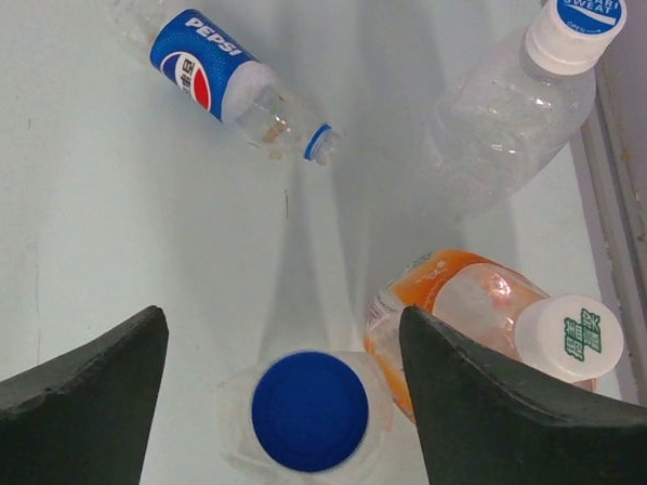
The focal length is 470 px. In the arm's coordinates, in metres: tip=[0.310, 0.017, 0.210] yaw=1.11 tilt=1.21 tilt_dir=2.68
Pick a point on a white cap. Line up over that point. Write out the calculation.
White cap: pixel (575, 27)
Going straight down, the gripper lands at: (291, 374)
Gap right in the image ≈ 0.116 m
Gap up in the image ≈ 0.113 m
Image right, in the arm's axes = (cos(yaw), sin(yaw)) = (cos(1.11), sin(1.11)) = (0.445, 0.896)
Image up, in the arm's axes = (-sin(yaw), cos(yaw)) = (-0.896, 0.445)
Move = gap right * image right + gap up * image up = 0.116 * (0.445, 0.896) + 0.113 * (-0.896, 0.445) = (-0.050, 0.154) m
Goal = tip + move = (0.310, 0.017) + (-0.050, 0.154) = (0.260, 0.171) m
Distance to move = sqrt((-0.050)^2 + 0.154^2) = 0.162 m
Already lined up (within 0.02 m)? 0.162 >= 0.02, so no
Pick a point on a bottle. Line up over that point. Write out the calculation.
Bottle: pixel (170, 37)
Going straight down, the gripper lands at: (291, 374)
Gap right in the image ≈ -0.091 m
Gap up in the image ≈ 0.256 m
Image right, in the arm's axes = (cos(yaw), sin(yaw)) = (cos(1.11), sin(1.11)) = (0.445, 0.896)
Image up, in the arm's axes = (-sin(yaw), cos(yaw)) = (-0.896, 0.445)
Move = gap right * image right + gap up * image up = -0.091 * (0.445, 0.896) + 0.256 * (-0.896, 0.445) = (-0.270, 0.032) m
Goal = tip + move = (0.310, 0.017) + (-0.270, 0.032) = (0.040, 0.049) m
Distance to move = sqrt((-0.270)^2 + 0.032^2) = 0.272 m
Already lined up (within 0.02 m)? 0.272 >= 0.02, so no
